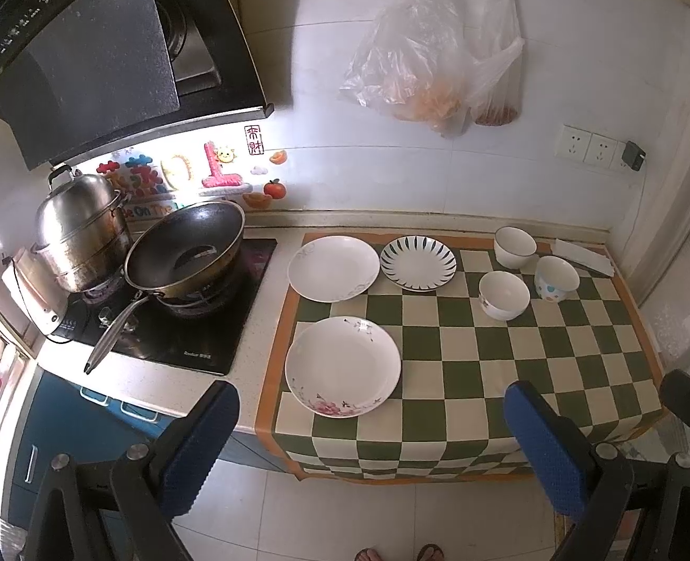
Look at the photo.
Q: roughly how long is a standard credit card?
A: A standard credit card is about 8.6 cm long.
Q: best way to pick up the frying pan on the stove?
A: By its long handle, keeping it level
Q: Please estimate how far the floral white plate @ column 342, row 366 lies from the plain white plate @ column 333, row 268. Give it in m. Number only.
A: 0.252
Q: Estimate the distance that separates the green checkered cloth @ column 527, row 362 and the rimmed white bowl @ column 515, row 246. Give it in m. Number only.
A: 0.316
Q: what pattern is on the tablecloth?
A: It has a green and cream checkered pattern with an orange-brown border.
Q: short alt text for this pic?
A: Kitchen counter with cookware and dishes
